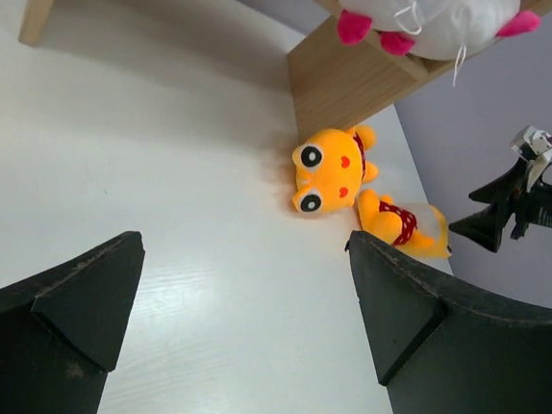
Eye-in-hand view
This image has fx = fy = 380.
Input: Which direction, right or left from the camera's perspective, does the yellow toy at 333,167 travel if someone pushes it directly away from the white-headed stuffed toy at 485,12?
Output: Left.
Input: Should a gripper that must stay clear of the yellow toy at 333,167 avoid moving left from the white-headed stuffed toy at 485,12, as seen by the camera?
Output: Yes.
